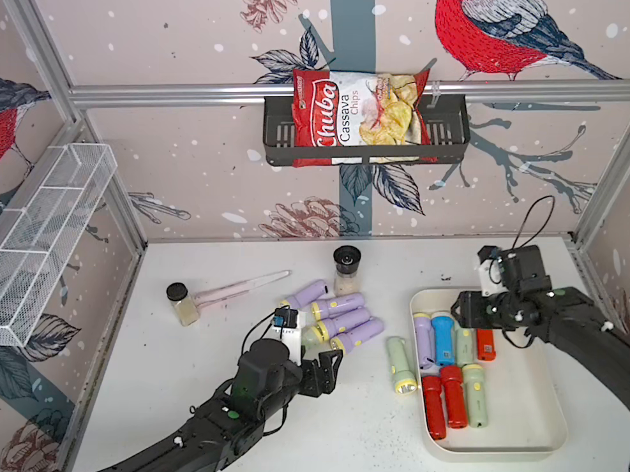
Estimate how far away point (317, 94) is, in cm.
87.3
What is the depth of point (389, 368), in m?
0.97
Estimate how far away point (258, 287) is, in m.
1.13
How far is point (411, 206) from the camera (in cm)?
121.2
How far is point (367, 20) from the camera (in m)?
0.88
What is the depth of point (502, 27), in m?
0.89
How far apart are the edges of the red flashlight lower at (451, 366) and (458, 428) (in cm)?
12.3
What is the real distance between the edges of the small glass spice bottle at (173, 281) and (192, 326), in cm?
11.7
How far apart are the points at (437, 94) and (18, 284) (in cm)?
81.9
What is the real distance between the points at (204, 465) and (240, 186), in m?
0.75
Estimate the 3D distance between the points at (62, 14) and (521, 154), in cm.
98.9
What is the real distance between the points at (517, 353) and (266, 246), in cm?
68.1
